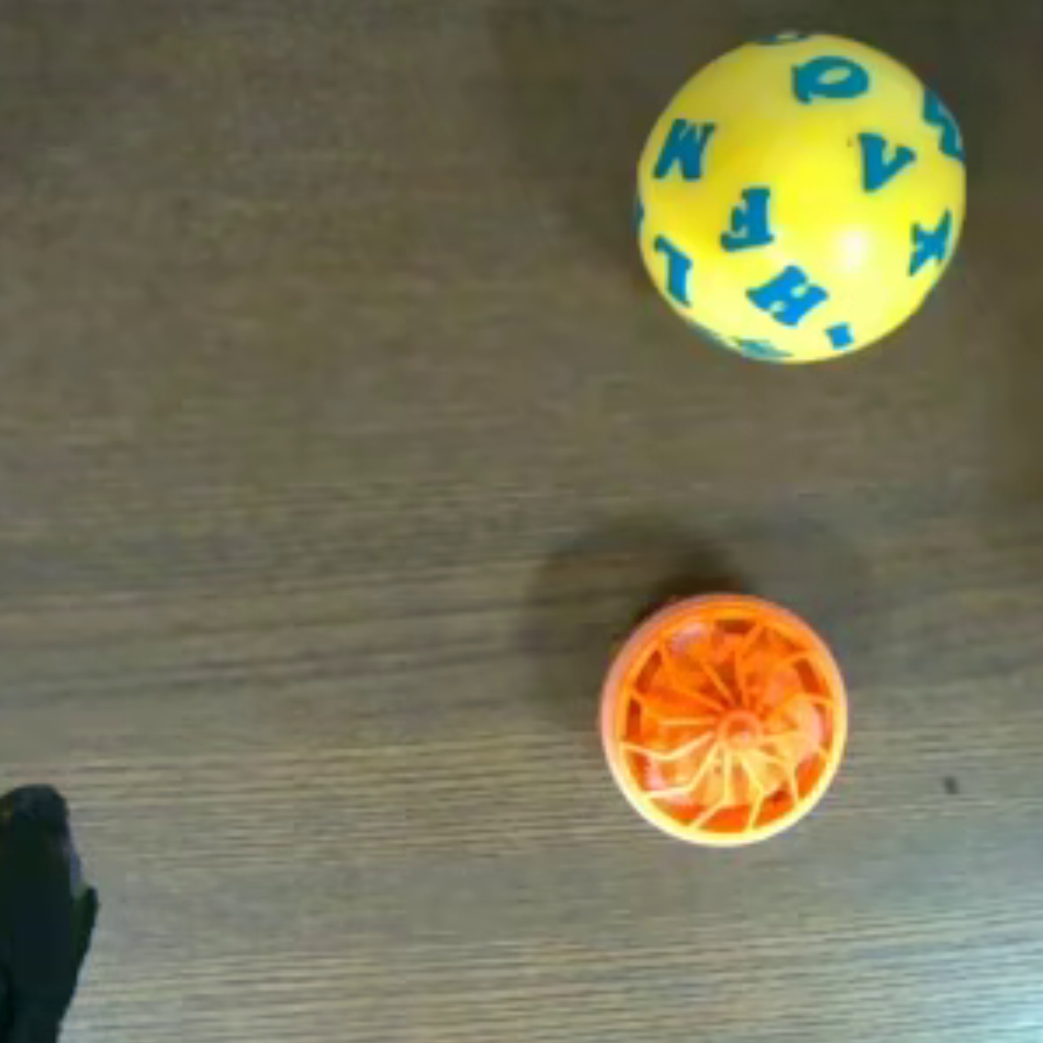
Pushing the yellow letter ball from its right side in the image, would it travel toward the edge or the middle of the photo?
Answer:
The middle
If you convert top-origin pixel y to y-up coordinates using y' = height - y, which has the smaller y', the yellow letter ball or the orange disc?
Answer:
The orange disc
